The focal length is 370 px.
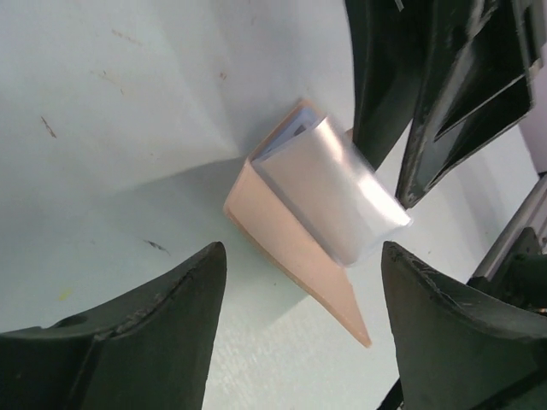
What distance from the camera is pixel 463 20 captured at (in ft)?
0.444

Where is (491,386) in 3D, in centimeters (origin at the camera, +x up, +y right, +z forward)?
(-3.1, 3.7, 5.8)

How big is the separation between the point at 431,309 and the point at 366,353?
0.618 feet

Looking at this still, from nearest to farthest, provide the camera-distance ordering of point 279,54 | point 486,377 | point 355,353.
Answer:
point 486,377 → point 355,353 → point 279,54

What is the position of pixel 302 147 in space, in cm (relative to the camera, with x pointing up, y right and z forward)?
(3.0, 1.6, 19.1)

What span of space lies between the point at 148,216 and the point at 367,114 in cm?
12.6

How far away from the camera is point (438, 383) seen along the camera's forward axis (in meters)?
0.083

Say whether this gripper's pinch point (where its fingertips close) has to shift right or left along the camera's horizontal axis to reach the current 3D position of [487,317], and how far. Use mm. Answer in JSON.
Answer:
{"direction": "right", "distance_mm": 30}

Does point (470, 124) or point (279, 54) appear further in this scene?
point (279, 54)

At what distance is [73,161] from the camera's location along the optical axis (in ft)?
0.577

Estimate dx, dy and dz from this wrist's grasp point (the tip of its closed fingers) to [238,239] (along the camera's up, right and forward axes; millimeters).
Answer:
(-2, -32, 68)

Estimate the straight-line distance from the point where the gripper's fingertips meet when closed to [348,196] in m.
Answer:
0.055

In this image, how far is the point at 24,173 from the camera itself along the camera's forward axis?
16.4cm

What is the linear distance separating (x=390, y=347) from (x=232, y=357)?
13.5cm

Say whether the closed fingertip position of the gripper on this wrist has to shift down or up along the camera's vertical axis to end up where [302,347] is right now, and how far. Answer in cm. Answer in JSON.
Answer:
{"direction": "down", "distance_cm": 6.9}

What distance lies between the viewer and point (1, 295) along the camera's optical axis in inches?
5.95

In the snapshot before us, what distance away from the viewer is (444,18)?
141 mm

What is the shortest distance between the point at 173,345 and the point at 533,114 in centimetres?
72.4

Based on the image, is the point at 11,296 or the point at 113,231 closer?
the point at 11,296

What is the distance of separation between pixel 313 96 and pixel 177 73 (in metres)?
0.108

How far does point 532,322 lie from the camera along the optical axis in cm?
6.4

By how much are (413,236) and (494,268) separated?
0.149 meters

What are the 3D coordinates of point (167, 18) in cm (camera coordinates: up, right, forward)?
(11.0, -6.2, 22.3)

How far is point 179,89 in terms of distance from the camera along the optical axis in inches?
8.53

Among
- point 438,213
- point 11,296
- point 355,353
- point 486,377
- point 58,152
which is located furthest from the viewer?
point 438,213

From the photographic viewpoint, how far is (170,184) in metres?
0.200

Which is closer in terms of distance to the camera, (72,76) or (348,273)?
(72,76)
